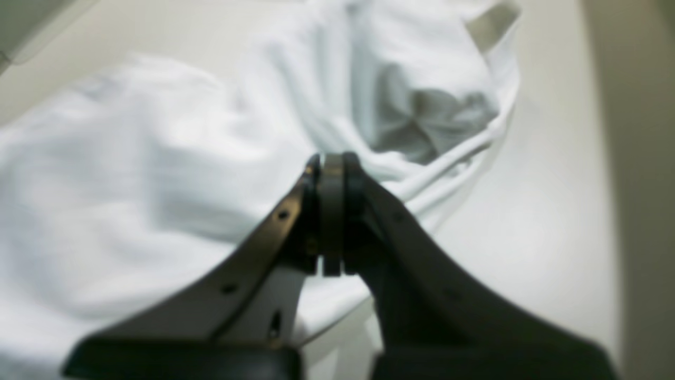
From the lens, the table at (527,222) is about 19.5 centimetres away.
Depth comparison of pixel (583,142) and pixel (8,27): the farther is pixel (8,27).
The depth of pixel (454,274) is 6.1 centimetres.
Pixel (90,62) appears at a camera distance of 36.8 centimetres.
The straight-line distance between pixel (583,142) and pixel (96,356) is 29.1 centimetres.
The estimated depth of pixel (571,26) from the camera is 28.2 centimetres.
